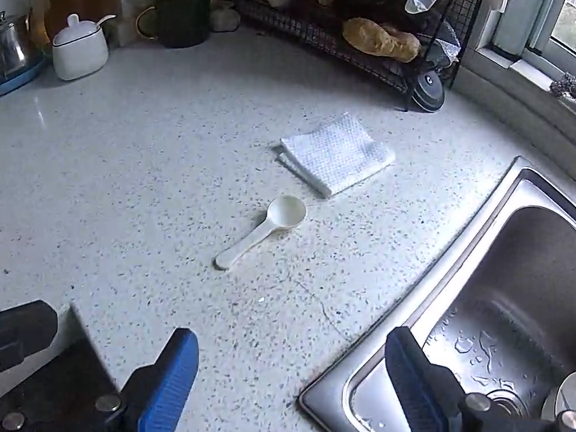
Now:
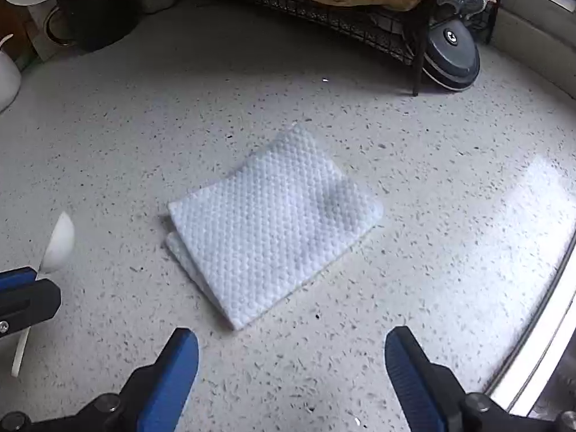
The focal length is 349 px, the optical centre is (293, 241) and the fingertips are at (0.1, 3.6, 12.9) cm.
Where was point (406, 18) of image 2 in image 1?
[405, 66]
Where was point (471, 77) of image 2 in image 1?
[438, 104]
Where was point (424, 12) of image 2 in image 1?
[416, 64]
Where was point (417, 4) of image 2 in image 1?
[413, 59]
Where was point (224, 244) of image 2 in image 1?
[317, 160]
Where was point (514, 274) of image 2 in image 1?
[463, 195]
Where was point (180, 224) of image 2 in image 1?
[290, 149]
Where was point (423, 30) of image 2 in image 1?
[415, 74]
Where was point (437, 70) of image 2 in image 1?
[420, 98]
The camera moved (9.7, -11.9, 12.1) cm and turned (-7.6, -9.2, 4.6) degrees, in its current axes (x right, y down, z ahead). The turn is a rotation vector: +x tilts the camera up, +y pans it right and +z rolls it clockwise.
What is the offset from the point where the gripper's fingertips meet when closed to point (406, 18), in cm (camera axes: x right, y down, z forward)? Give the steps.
Same point in image 1: (405, 66)
Lens distortion: too large to triangulate
Depth by eye: about 19.7 cm
Right of the camera: about 7.8 cm
Down from the camera: about -15.5 cm
Offset = (right, down, depth) - fingertips = (7.8, -15.5, 19.7) - (0.1, 3.6, 12.9) = (7.7, -19.1, 6.8) cm
Is that point where the fingertips would close? no
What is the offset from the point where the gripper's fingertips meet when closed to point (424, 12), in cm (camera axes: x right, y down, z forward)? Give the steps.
Same point in image 1: (416, 64)
Lens distortion: too large to triangulate
Depth by eye: about 18.9 cm
Right of the camera: about 9.0 cm
Down from the camera: about -15.7 cm
Offset = (right, down, depth) - fingertips = (9.0, -15.7, 18.9) - (0.1, 3.6, 12.9) = (8.9, -19.3, 6.0) cm
Is that point where the fingertips would close? no
